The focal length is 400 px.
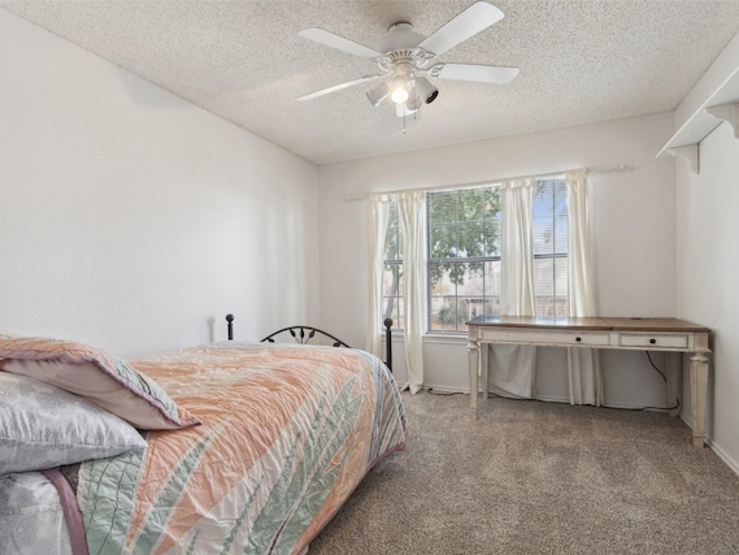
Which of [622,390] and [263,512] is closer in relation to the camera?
[263,512]

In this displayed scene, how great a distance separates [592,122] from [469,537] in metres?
3.39

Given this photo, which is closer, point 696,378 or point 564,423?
point 696,378

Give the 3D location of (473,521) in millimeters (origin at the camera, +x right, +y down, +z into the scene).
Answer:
(473, 1108, 1782)

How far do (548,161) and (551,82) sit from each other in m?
0.99

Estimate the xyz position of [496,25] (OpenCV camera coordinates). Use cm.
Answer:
(69, -135, 211)

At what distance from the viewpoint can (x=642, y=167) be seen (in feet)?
10.7

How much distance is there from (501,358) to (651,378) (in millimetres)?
1203

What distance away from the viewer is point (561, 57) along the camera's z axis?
94.9 inches

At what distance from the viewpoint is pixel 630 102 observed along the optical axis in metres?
3.03

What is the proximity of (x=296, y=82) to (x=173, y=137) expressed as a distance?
975 millimetres

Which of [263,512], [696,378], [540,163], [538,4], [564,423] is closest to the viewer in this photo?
[263,512]

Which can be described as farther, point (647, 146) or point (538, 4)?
point (647, 146)

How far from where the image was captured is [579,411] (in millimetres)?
3236

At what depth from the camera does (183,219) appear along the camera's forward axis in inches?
116

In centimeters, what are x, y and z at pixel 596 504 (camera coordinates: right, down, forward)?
(110, 110, 188)

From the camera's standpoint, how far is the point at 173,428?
124cm

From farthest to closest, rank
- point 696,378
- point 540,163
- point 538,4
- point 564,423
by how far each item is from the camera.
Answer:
point 540,163 → point 564,423 → point 696,378 → point 538,4

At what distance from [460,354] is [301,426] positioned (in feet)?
8.53

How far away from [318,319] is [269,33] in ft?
9.84

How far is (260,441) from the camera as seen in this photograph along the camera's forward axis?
4.64ft

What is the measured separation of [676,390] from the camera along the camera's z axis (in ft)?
10.1

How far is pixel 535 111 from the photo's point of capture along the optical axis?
3187 millimetres
